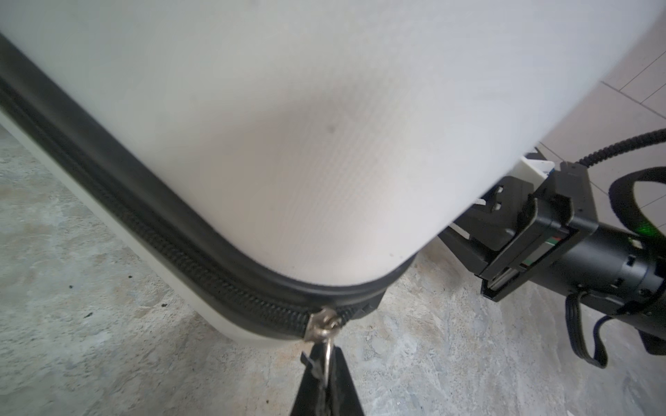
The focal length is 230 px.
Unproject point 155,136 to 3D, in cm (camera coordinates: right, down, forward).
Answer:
(-3.8, -1.8, 5.3)

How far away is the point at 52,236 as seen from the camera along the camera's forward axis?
0.16 m

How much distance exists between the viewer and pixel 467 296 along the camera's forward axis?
24.8 centimetres

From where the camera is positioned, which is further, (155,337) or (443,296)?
(443,296)

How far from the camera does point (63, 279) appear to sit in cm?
14.8

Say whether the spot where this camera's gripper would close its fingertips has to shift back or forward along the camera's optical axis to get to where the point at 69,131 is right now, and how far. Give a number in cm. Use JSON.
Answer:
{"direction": "back", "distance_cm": 3.5}

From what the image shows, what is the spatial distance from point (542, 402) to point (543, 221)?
6.65 inches

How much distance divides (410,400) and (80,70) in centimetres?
23.0

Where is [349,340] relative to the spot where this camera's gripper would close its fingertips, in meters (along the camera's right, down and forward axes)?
(0.022, 0.037, 0.088)

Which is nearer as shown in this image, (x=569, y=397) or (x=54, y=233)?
(x=54, y=233)

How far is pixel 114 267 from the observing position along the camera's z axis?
6.30 inches

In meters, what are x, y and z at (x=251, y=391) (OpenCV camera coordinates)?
(-0.044, 0.100, 0.144)

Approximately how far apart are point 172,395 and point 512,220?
0.24m

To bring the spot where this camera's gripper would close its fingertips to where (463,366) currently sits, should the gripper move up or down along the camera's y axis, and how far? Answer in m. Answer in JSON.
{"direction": "down", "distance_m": 0.068}

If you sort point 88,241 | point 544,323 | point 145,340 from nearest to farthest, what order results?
point 145,340 < point 88,241 < point 544,323

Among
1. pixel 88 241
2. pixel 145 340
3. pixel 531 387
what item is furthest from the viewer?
pixel 531 387

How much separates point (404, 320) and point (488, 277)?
3.15 inches

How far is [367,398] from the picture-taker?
162 mm

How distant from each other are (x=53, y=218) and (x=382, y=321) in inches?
10.23

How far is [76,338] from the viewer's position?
134 mm

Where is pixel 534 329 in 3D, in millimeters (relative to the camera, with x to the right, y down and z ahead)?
(232, 112, 254)

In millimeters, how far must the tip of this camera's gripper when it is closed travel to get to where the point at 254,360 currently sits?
82

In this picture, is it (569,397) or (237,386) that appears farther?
(569,397)

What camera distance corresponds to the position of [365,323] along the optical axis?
0.634ft

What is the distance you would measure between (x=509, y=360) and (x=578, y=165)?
0.558 ft

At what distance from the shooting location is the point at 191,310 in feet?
0.52

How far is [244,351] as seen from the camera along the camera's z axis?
0.15 metres
